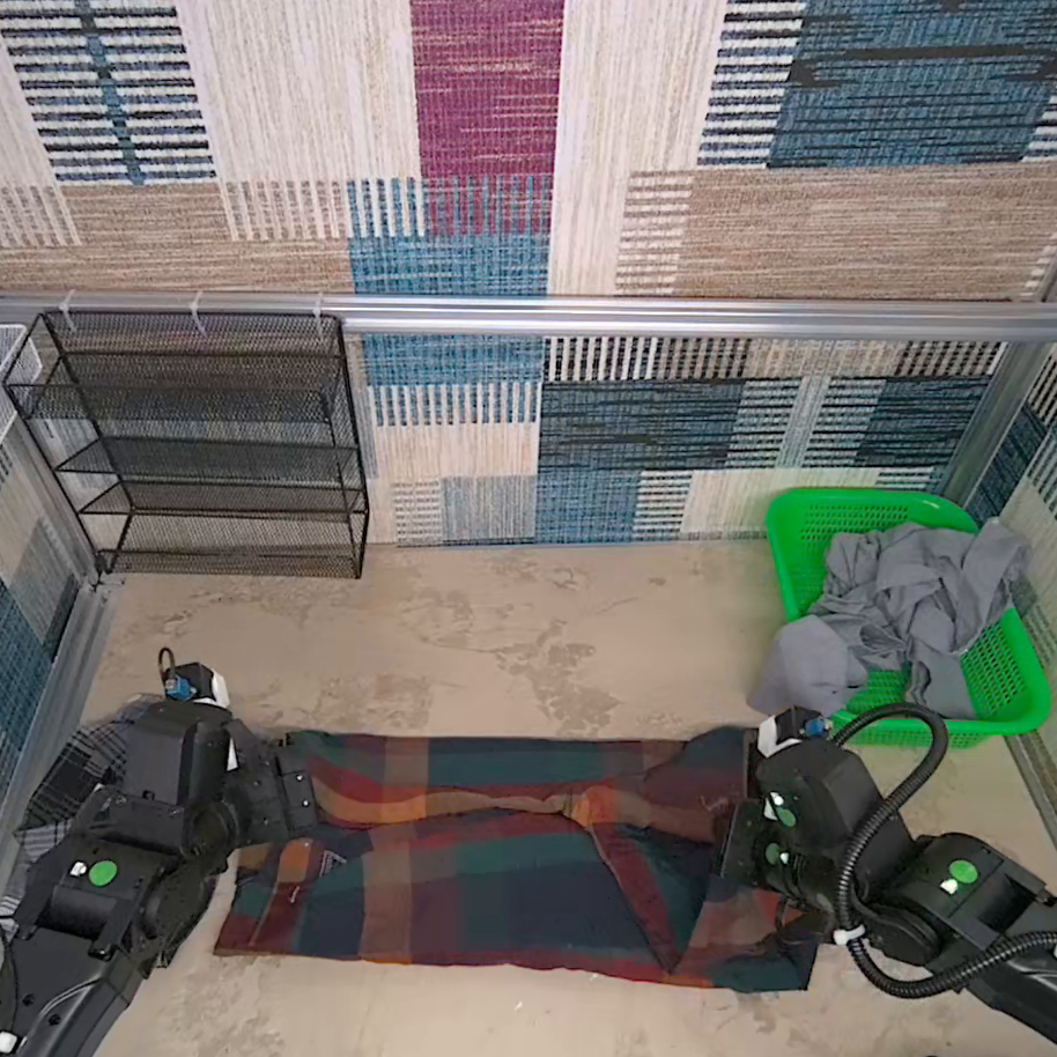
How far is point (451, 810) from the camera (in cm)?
95.2
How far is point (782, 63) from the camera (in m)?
0.80
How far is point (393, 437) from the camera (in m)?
1.14
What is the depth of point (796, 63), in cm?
79.8
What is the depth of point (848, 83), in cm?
81.6
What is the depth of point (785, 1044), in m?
0.83
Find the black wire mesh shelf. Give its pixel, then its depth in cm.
(189, 443), 113.0 cm
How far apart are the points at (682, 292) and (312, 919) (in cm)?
78.8
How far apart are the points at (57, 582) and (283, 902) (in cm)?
59.7
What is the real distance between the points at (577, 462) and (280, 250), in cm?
45.7
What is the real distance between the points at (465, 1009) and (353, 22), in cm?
90.4
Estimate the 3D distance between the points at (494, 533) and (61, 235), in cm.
63.1
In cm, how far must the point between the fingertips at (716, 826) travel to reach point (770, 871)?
12.6
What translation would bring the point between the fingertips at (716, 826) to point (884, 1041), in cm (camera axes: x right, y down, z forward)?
16.9, 21.2, 3.9
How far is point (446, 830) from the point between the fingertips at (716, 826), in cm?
29.1
